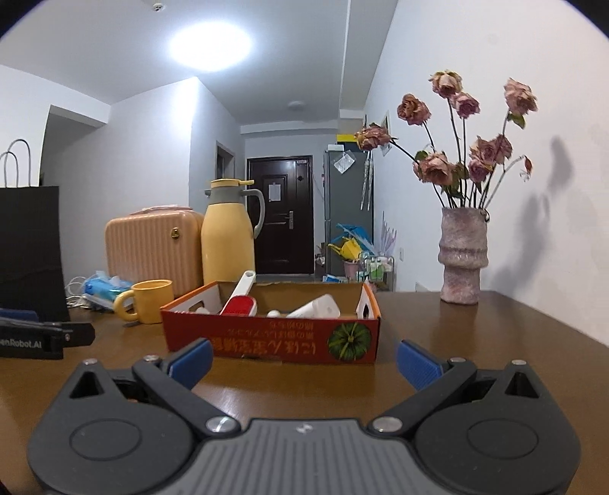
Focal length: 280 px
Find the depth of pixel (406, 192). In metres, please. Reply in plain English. Close to 1.834m.
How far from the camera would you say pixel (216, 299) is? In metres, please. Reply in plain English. It's about 0.604m away.
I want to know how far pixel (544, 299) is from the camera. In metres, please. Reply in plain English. About 0.519m from the camera.
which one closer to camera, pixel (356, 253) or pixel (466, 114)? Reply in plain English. Pixel (466, 114) is nearer.
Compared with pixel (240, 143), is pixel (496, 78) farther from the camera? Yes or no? no
